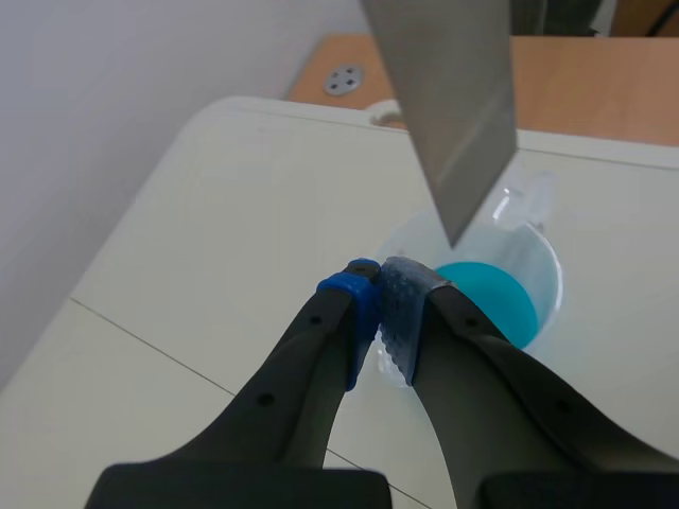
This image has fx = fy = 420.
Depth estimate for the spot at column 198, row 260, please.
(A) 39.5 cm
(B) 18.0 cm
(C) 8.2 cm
A
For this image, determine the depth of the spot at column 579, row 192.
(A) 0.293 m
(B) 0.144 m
A
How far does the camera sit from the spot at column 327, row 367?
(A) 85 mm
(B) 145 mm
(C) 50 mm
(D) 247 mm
A
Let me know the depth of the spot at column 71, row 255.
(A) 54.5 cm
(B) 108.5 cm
A
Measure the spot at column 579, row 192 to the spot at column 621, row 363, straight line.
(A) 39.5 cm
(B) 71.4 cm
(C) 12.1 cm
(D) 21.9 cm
C
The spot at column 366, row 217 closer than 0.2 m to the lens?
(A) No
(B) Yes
A
